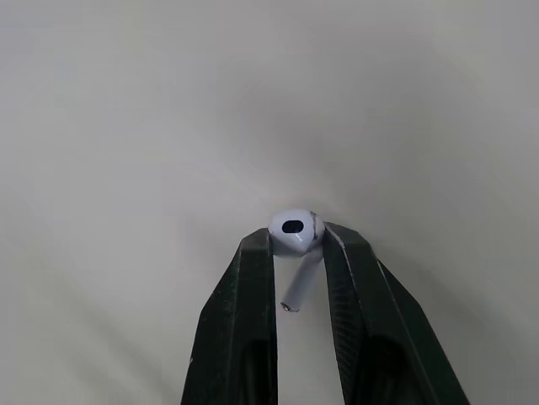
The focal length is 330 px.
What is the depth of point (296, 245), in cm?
9.4
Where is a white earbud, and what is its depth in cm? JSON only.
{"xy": [296, 229], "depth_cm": 9.6}
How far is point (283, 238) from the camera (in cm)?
9.4
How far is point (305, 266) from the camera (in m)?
0.102
